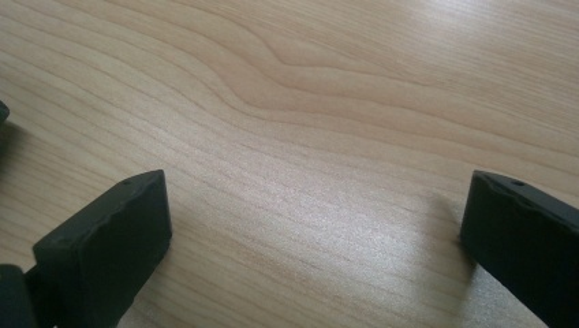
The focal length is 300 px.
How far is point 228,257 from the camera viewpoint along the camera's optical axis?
0.10 metres

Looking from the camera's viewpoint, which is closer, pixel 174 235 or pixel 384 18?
pixel 174 235

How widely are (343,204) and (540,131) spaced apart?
0.287 feet

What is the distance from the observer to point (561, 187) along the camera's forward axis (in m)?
0.11

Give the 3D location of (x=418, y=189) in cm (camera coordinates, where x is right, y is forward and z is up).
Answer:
(4.8, 11.0, -0.9)

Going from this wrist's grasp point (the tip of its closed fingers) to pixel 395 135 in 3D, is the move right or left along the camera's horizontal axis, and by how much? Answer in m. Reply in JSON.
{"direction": "right", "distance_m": 0.034}

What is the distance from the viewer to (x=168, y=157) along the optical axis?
4.56 inches

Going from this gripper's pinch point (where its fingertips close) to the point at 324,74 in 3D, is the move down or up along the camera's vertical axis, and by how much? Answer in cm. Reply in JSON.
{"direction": "up", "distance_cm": 4.6}

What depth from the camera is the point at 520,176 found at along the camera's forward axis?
112 millimetres

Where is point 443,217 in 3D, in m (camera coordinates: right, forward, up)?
(0.055, 0.105, -0.019)

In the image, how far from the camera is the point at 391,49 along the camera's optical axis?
0.14 meters

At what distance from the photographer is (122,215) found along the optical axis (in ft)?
0.21

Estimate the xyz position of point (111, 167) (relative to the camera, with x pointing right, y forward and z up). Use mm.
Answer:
(-69, 115, -1)

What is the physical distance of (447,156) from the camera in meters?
0.12

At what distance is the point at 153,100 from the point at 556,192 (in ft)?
0.53

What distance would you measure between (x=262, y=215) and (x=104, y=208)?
2.09 inches

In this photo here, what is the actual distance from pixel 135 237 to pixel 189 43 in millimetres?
104

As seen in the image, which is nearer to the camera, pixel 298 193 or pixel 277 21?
pixel 298 193

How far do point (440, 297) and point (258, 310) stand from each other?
0.06 metres

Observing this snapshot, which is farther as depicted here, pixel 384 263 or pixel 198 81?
pixel 198 81

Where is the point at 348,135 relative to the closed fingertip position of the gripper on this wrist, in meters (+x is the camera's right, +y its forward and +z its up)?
(0.015, 0.007, 0.018)

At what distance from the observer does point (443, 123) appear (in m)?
0.12

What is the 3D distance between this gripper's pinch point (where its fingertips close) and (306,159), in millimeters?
9

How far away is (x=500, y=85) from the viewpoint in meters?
0.13

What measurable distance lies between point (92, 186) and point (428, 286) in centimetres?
12.5
